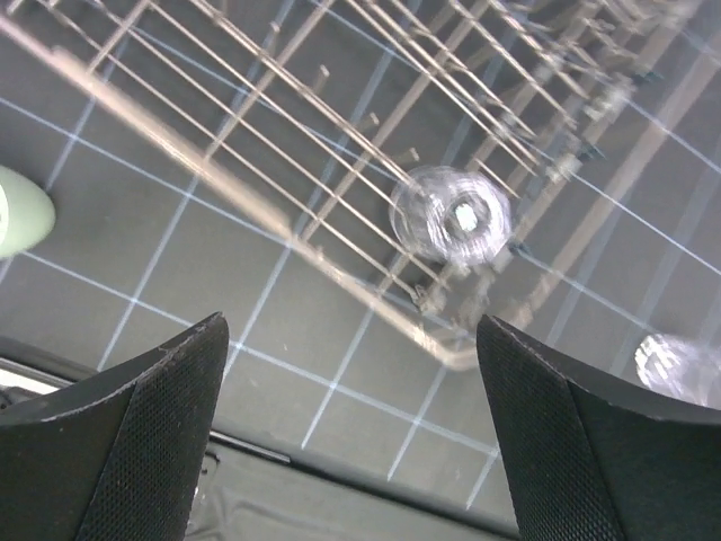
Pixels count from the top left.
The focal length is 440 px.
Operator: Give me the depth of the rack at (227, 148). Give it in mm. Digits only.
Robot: 408
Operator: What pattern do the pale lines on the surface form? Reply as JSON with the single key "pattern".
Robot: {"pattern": "grid"}
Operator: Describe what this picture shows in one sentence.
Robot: Two black ridged gripper fingers reach over a dark grey surface marked with pale crossing lines, where a metal wire rack holds a clear, shiny object near its corner, with a pale green object at the left edge and another clear object at the right.
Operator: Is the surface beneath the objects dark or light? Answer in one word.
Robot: Dark
